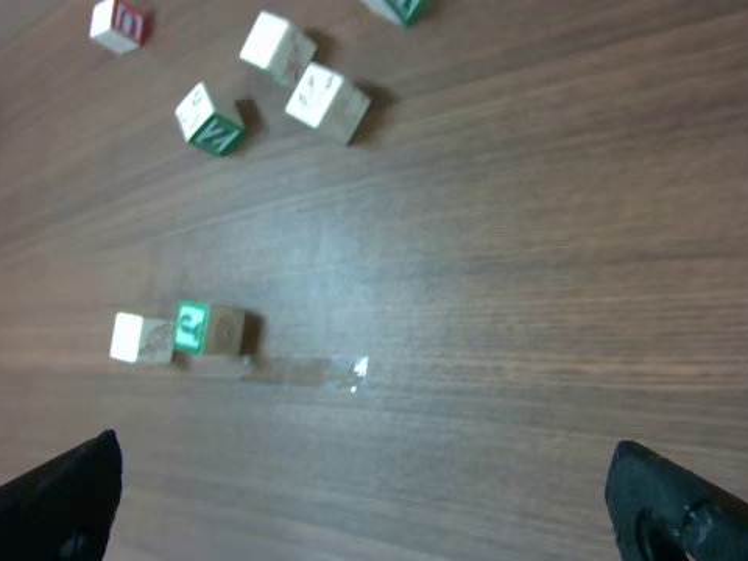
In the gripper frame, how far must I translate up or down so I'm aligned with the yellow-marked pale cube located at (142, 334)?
Shift 10.0 centimetres down.
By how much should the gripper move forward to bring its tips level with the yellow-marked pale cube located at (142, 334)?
21.5 centimetres in the pointing direction.
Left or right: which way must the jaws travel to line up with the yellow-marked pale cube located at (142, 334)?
Left, as far as I can tell.
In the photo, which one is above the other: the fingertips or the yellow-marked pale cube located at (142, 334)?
The yellow-marked pale cube located at (142, 334) appears above the fingertips in the photo.
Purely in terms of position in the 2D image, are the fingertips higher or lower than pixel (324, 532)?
The fingertips are higher in the 2D image.
